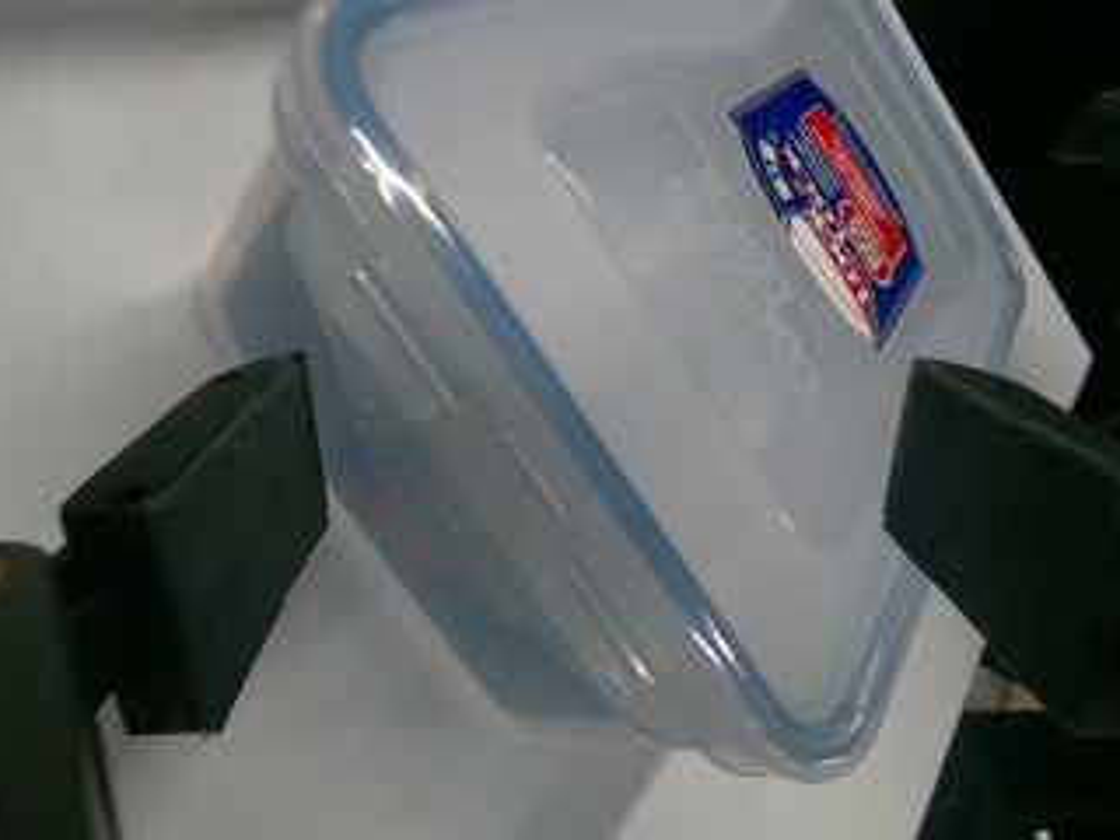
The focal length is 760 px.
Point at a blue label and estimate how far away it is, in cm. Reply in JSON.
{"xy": [838, 208], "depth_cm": 14.5}
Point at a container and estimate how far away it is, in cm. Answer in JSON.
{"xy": [645, 236], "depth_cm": 10.7}
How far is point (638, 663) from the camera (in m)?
0.098
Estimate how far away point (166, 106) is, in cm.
14.2
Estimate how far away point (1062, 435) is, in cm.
8.0
